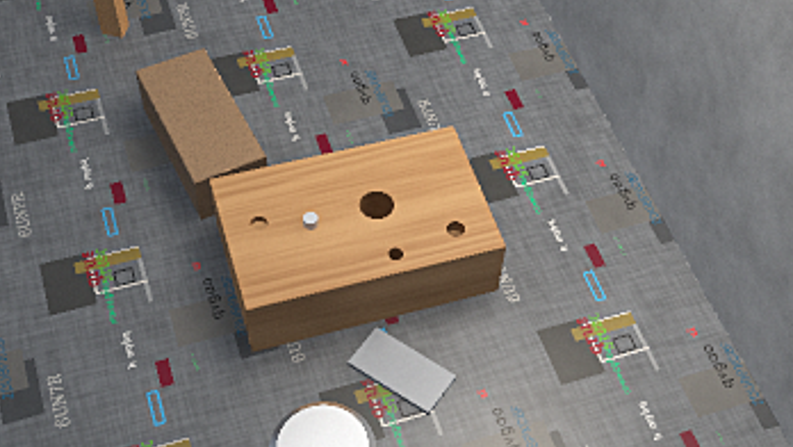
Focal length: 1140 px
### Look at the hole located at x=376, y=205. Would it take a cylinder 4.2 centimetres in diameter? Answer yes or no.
No

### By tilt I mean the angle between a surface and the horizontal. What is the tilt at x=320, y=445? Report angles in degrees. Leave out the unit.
0

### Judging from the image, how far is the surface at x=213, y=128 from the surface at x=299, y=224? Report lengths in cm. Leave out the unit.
10.8

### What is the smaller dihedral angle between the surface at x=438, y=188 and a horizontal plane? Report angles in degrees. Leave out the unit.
0

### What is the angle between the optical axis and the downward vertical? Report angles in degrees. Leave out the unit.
36

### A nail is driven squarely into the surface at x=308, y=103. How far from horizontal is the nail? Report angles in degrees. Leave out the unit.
90

